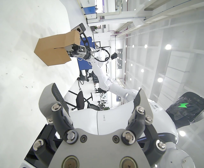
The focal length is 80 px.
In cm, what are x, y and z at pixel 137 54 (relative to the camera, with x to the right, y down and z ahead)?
(265.9, -219.9, 517.3)

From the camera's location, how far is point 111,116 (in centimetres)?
43.6

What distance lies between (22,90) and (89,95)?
13.235 ft

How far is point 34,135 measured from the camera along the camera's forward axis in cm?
23.7

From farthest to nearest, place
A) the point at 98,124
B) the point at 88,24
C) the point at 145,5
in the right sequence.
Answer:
1. the point at 88,24
2. the point at 145,5
3. the point at 98,124

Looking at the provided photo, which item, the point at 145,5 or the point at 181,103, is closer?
the point at 181,103

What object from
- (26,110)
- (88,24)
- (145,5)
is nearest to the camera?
(26,110)

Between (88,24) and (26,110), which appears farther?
(88,24)

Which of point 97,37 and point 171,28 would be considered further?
point 97,37

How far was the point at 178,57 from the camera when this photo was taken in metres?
3.067

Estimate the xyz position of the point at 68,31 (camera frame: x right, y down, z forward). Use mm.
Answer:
(-258, -451, 610)

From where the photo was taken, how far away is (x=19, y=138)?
0.185 m

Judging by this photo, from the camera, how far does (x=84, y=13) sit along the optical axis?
4.883 m

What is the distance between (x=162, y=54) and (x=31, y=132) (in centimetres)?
509.8

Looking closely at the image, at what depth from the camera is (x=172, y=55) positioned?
130.84 inches

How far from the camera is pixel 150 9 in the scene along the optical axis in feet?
11.775

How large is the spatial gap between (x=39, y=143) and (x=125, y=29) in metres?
7.900

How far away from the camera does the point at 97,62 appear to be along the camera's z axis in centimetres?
46.9

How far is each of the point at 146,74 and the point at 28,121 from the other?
5441 millimetres

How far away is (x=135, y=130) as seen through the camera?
66 millimetres

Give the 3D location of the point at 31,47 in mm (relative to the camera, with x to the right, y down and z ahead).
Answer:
(-242, -139, 256)

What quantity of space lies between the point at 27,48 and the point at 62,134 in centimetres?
32.0

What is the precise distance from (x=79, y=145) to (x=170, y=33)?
5.039 meters
